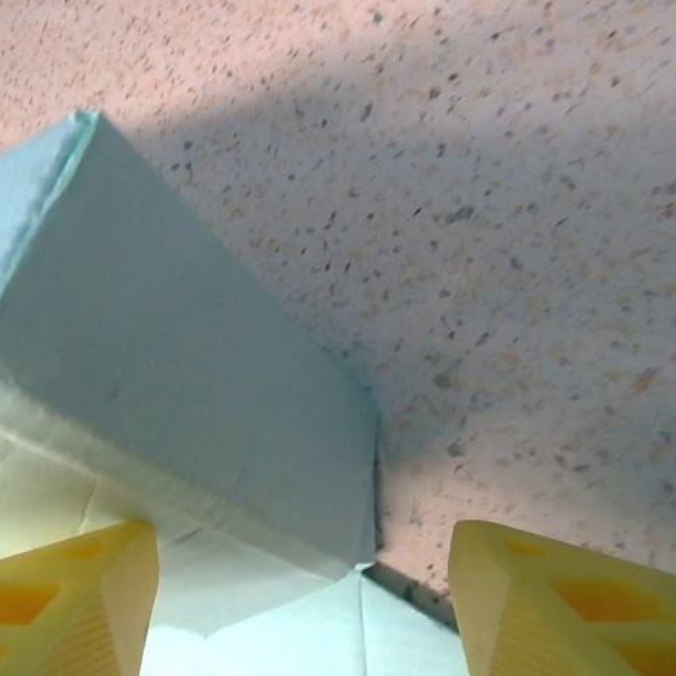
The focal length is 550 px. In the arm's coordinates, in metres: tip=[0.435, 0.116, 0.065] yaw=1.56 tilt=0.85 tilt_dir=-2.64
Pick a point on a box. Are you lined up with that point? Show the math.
Box: at (176, 366)
Going straight down, the gripper lands at: (404, 528)
Offset right in the image: about -0.008 m
Offset up in the image: about 0.028 m
Image right, in the arm's axes = (cos(yaw), sin(yaw)) = (cos(1.56), sin(1.56)) = (0.011, 1.000)
Image up, in the arm's axes = (-sin(yaw), cos(yaw)) = (-1.000, 0.011)
Move = offset right * image right + offset up * image up = -0.008 * (0.011, 1.000) + 0.028 * (-1.000, 0.011) = (-0.028, -0.008) m
Target = tip + move = (0.435, 0.116) + (-0.028, -0.008) = (0.407, 0.108) m
Length of the move = sqrt((-0.028)^2 + (-0.008)^2) = 0.029 m
Lined up (within 0.02 m)? 0.029 >= 0.02, so no
